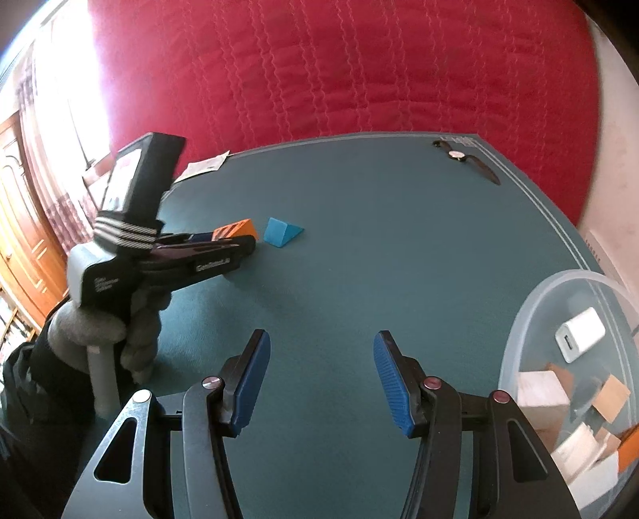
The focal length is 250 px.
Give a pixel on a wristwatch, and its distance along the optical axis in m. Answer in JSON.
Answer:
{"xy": [459, 156], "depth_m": 0.347}

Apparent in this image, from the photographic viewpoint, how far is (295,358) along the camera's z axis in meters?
0.164

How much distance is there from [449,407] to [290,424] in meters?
0.105

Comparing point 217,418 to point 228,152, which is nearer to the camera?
point 217,418

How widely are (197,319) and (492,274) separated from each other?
10.61 inches

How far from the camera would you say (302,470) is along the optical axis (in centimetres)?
10.8

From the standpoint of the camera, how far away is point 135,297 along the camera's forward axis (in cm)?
11.7

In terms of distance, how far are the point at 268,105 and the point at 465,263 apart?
0.575m

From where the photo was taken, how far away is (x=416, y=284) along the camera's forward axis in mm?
191

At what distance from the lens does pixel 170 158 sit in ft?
0.389

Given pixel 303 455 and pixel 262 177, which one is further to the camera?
pixel 262 177

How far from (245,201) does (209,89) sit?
0.440 metres

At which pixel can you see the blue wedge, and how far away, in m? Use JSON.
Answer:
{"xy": [280, 234], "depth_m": 0.254}

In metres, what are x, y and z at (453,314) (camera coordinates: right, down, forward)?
(0.099, 0.032, 0.164)

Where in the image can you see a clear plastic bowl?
(515, 339)

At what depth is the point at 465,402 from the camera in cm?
6.7

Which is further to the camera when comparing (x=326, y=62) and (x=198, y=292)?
(x=326, y=62)

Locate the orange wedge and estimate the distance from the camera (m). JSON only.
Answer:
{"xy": [236, 230], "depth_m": 0.233}

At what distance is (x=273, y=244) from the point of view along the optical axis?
0.259 m

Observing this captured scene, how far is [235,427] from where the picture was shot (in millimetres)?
61

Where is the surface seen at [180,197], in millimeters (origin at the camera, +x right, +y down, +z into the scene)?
(-293, -156, 442)
